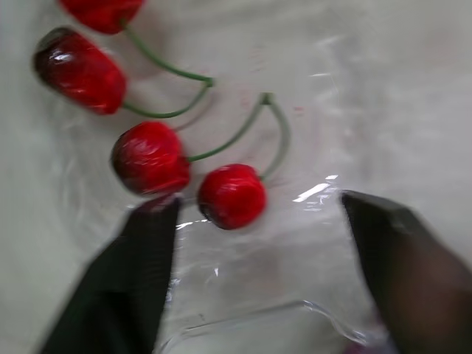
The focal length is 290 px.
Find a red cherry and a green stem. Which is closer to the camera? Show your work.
Red cherry: at (71, 66), depth ≈ 10.6 cm
Green stem: at (128, 106), depth ≈ 12.9 cm
Depths: 10.6 < 12.9
Closer to the camera: red cherry
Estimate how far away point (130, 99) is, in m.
0.129
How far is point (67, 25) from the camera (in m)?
0.121
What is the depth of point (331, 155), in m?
0.144
